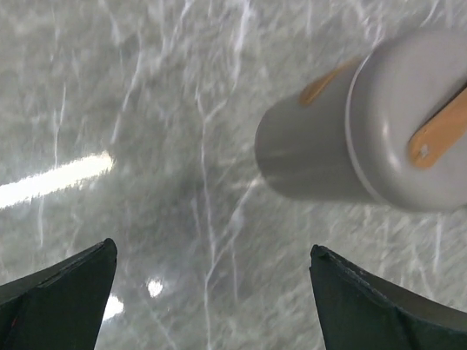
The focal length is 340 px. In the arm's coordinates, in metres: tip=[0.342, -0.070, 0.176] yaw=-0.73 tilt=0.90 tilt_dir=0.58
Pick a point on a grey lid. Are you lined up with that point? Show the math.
Grey lid: at (419, 69)
Spot straight below the gripper: (165, 226)
Offset right in the picture ~ 0.112 m
Offset up in the picture ~ 0.092 m
Picture right, in the arm's axes = (cos(yaw), sin(yaw)) = (cos(-0.73), sin(-0.73)) = (0.745, -0.667)
Picture up, in the arm's axes = (-sin(yaw), cos(yaw)) = (0.667, 0.745)
Move = offset right * picture right + offset up * picture up = 0.112 * (0.745, -0.667) + 0.092 * (0.667, 0.745) = (0.145, -0.006) m
New position = tip + move = (0.342, -0.070) + (0.145, -0.006) = (0.487, -0.076) m
Distance to move = sqrt(0.145**2 + (-0.006)**2) = 0.145 m
Lined up (within 0.02 m)? 0.145 >= 0.02, so no
